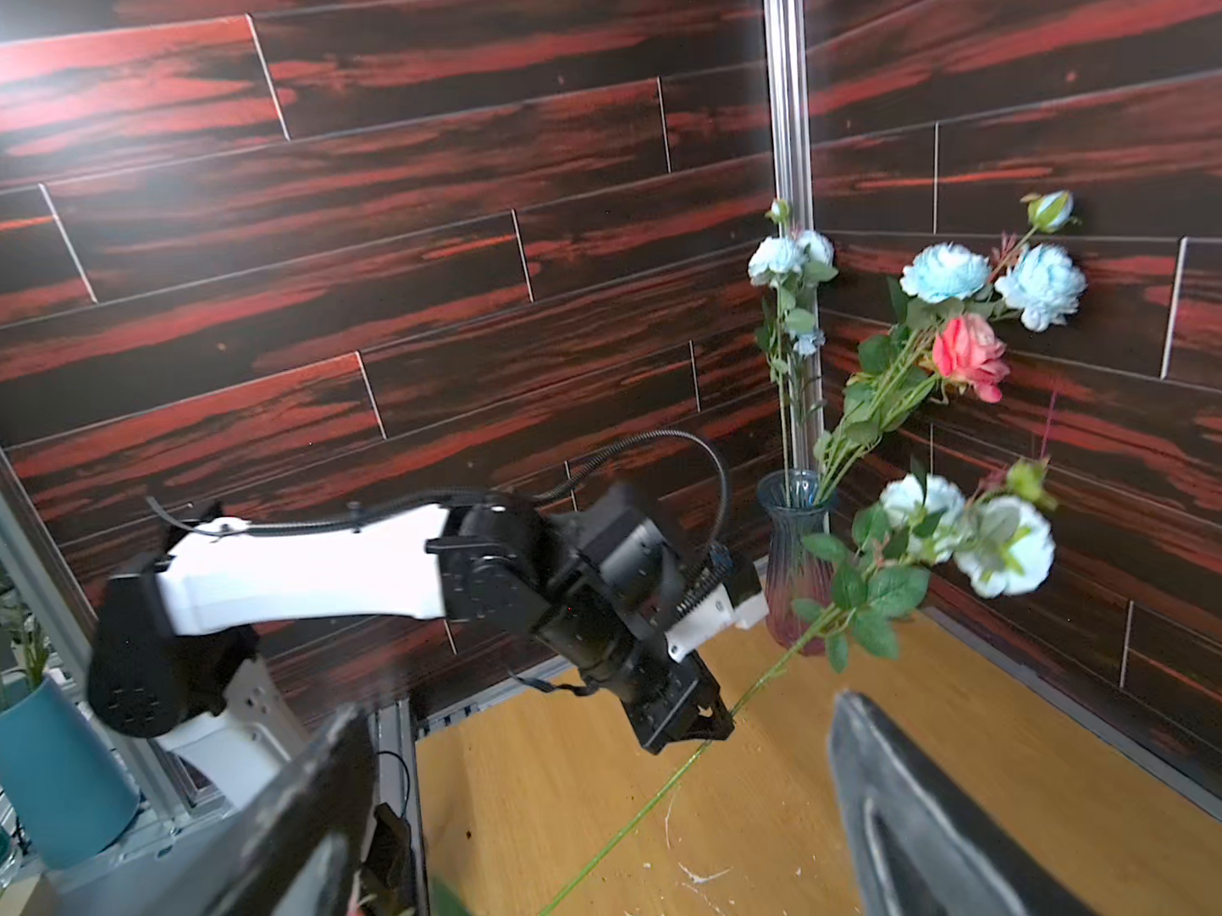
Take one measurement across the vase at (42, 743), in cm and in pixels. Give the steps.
Real size ≈ 22.6 cm
Opposite edges: (9, 685), (103, 849)
Size in the image = √((103 - 9)² + (849 - 685)²) = 189 px
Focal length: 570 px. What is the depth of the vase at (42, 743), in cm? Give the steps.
Depth = focal length × real size / size in the image = 570 × 22.6 / 189 = 68.2 cm
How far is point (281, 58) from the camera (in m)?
0.607
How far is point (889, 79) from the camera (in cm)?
65.4
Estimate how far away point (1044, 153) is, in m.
0.524
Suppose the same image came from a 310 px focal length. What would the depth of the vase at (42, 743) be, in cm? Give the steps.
Depth = focal length × real size / size in the image = 310 × 22.6 / 189 = 37.1 cm
